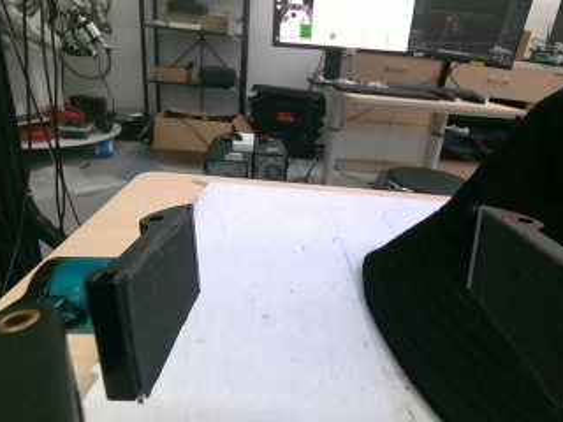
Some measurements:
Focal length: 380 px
> how far behind the surface at (9, 322), depth-wise, is the surface at (247, 21)?
a. 1209 centimetres b. 267 centimetres c. 568 centimetres
b
> closest to cam between the surface at (129, 190) and the brim at (424, 308)?
a. the brim at (424, 308) b. the surface at (129, 190)
a
> The surface at (213, 87) is how far from the camera?
a. 285 centimetres b. 200 centimetres
a
> What's the distance to the surface at (157, 313) from the camera position?
a. 4 centimetres b. 27 centimetres c. 14 centimetres d. 8 centimetres
d
> Give me the range from the camera to the surface at (185, 268).
a. 20 centimetres b. 9 centimetres
b
> need distance the surface at (247, 21) to the brim at (424, 308)
a. 158 centimetres b. 290 centimetres c. 47 centimetres d. 86 centimetres
b
